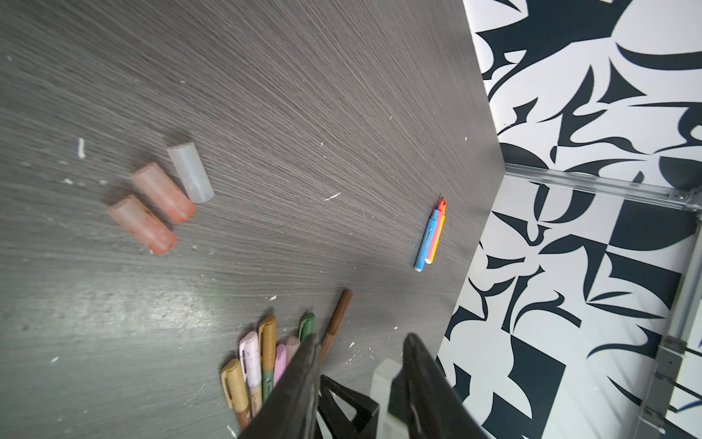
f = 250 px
* **pixel (x=563, y=286) depth estimate (centimetres):** 69.8
* **pixel (x=382, y=173) depth estimate (centimetres):** 33.3
* **pixel (x=76, y=213) depth estimate (centimetres):** 13.8
* **pixel (x=316, y=401) depth estimate (centimetres):** 9.1
